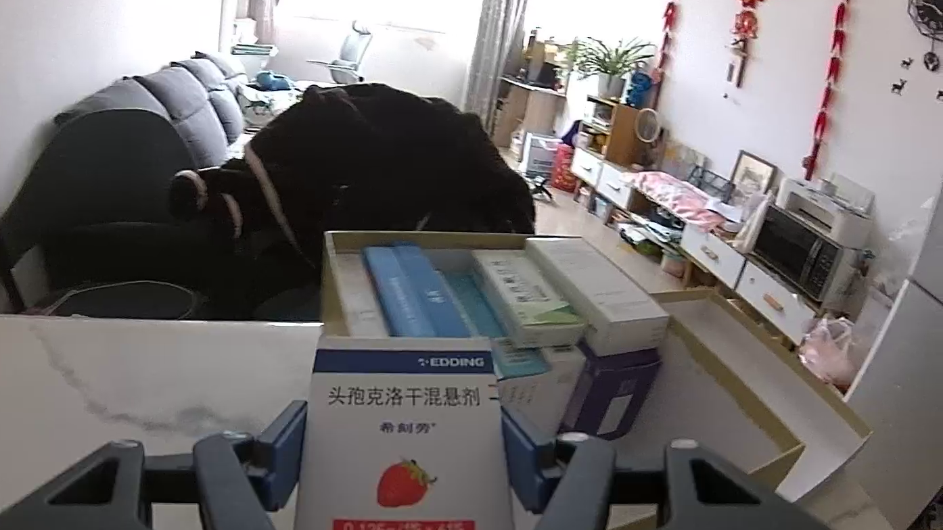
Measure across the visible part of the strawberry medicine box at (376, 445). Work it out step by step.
Actual span ≈ 4.9 cm
Edge pixels: (303, 447), (502, 444)
Apparent span = √((502 - 303)² + (447 - 444)²) = 199 px
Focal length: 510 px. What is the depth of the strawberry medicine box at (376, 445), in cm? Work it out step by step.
Distance = focal length · actual span / apparent span = 510 · 4.9 / 199 = 12.6 cm
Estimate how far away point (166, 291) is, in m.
1.005
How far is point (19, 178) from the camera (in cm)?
84.7
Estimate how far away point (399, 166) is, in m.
0.914
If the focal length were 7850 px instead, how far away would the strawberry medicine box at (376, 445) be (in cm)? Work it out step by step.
Distance = focal length · actual span / apparent span = 7850 · 4.9 / 199 = 193.3 cm
